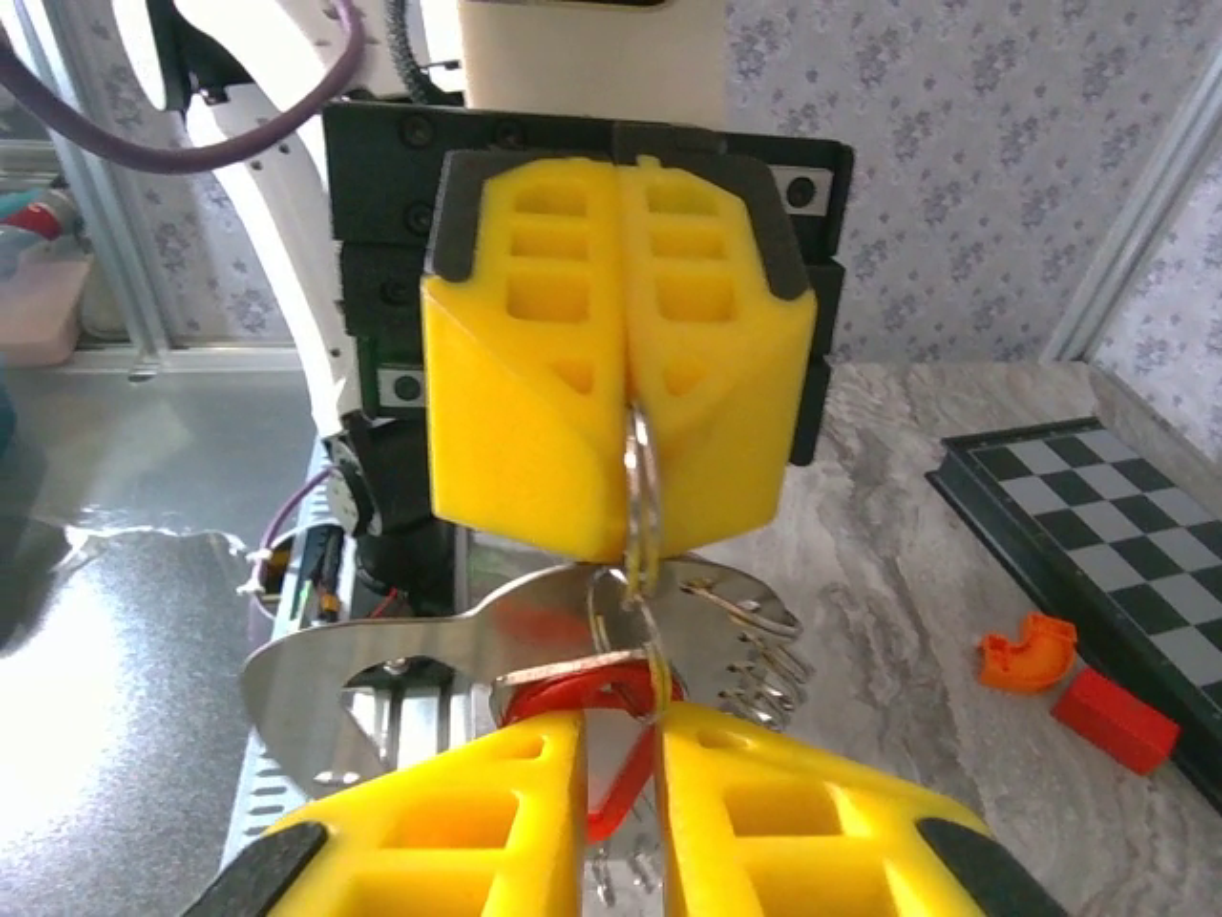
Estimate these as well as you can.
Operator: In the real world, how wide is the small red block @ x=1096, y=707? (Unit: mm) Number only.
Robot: 38
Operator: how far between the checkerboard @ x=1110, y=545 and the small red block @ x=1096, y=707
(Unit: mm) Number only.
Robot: 154
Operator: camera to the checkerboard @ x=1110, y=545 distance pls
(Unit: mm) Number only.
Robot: 570
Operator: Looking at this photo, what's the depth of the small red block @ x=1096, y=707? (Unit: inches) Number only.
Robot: 18.6
